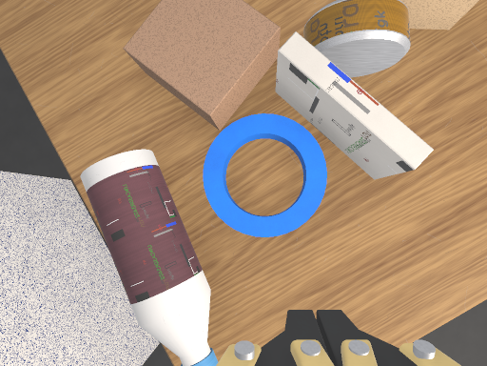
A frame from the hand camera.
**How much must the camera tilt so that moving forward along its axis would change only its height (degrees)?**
about 6 deg

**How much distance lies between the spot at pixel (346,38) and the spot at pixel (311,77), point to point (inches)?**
about 1.8 inches

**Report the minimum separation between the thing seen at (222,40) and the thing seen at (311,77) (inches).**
about 0.8 inches

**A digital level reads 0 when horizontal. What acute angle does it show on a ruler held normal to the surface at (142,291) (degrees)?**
about 74 deg

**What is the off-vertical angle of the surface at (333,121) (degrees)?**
about 0 deg

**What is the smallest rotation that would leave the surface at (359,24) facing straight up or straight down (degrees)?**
about 10 deg

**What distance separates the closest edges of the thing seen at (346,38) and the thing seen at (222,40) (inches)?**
about 0.8 inches

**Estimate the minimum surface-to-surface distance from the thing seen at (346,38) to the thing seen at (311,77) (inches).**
about 0.3 inches

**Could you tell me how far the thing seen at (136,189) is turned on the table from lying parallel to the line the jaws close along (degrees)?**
about 66 deg

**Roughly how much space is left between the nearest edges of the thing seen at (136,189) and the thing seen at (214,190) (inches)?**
about 1.1 inches

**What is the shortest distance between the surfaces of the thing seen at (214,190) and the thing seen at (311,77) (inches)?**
about 0.5 inches

